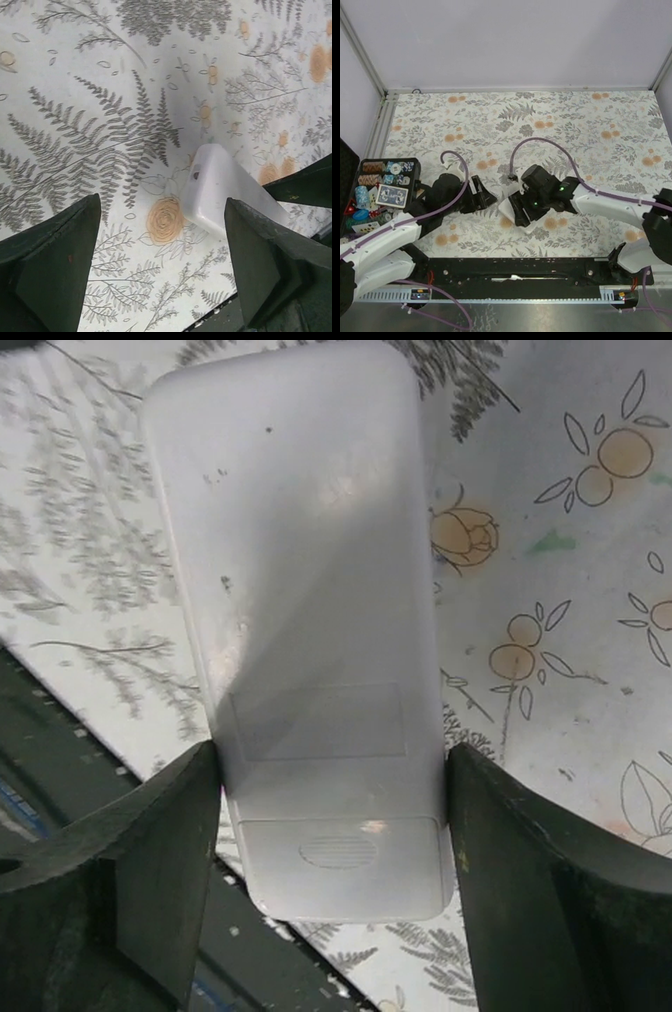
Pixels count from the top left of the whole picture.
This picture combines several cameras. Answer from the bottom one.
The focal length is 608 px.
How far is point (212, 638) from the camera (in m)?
0.130
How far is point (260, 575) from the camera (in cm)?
12.2
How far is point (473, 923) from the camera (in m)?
0.115
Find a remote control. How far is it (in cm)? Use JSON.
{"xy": [312, 605], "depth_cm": 12.4}
